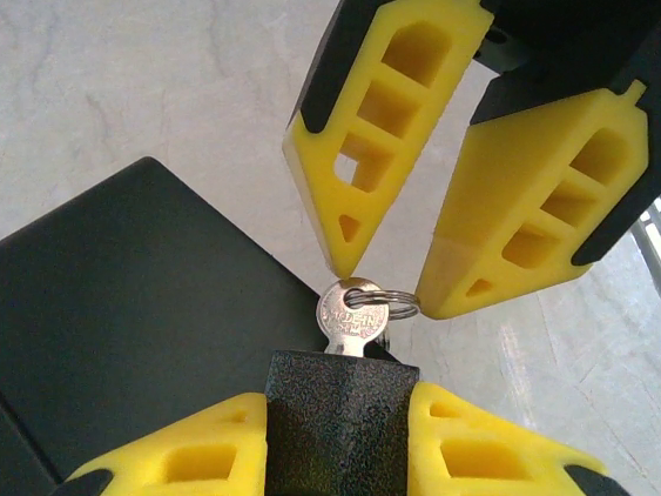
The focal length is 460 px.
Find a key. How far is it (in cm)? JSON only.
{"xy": [348, 327], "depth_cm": 10.0}
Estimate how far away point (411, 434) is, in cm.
7.2
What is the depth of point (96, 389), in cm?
10.7
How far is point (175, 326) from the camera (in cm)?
11.8
